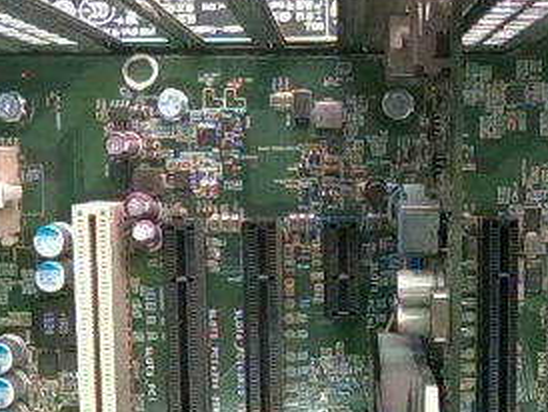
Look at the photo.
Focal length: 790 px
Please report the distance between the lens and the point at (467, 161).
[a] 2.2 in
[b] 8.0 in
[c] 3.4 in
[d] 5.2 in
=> b
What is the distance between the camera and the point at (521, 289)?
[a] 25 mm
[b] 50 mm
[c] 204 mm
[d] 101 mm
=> c
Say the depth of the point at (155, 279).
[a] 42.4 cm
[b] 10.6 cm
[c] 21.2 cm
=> c
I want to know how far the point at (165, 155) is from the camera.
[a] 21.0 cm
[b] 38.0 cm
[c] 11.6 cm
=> a
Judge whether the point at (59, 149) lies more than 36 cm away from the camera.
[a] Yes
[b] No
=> b
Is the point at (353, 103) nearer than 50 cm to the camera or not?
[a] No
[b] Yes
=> b
